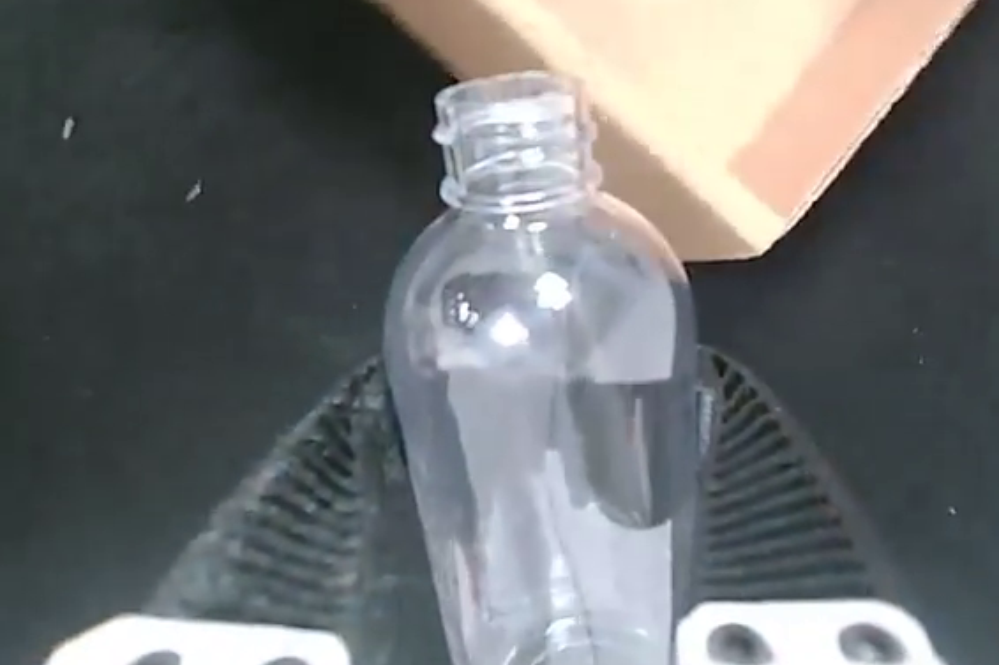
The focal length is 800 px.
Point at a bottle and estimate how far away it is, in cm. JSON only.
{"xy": [542, 348], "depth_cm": 12.3}
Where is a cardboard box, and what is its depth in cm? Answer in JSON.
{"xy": [743, 16], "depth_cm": 20.3}
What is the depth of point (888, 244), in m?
0.21
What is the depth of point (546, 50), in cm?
13.3
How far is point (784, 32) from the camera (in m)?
0.20
